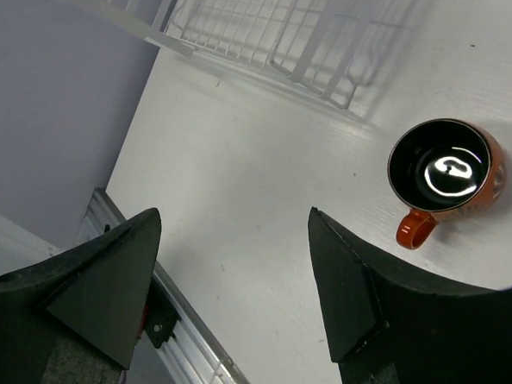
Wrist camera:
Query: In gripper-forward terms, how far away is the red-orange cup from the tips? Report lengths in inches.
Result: 4.3
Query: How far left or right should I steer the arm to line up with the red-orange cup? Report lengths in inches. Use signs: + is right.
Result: 7.0
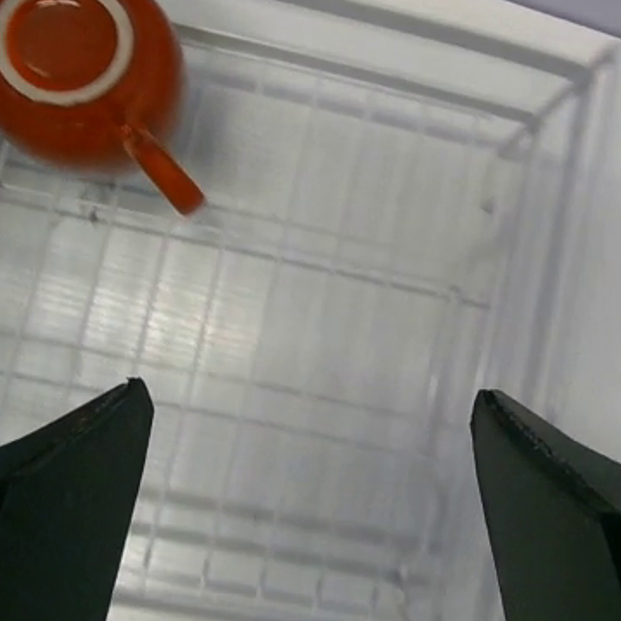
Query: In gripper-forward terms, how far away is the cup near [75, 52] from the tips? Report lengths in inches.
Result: 6.1
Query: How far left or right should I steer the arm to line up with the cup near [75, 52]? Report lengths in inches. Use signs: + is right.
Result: -3.7
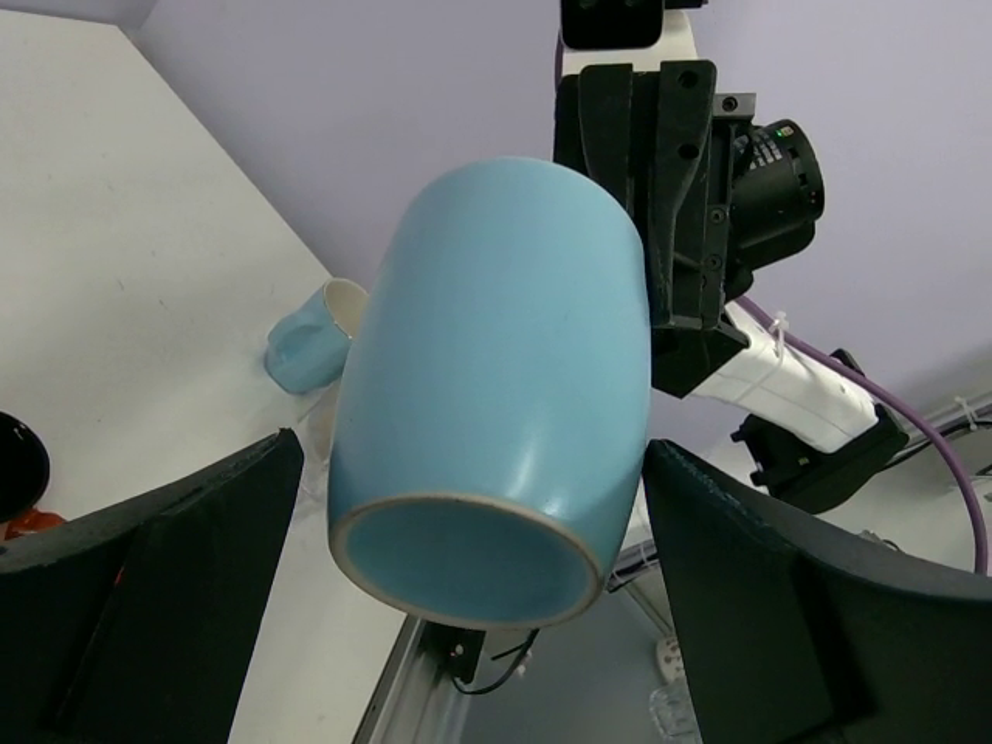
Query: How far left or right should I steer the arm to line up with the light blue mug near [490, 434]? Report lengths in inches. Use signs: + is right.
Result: 0.2
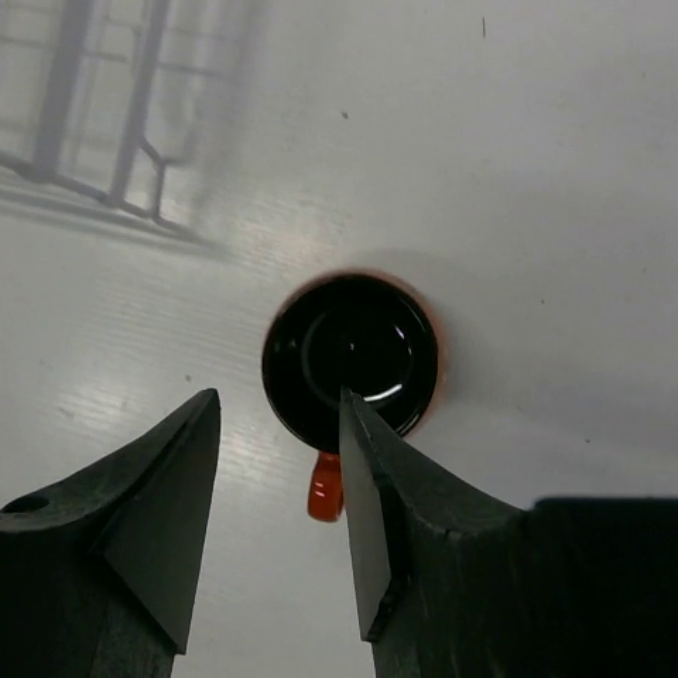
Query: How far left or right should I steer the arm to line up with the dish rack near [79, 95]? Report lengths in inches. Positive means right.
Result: -4.7
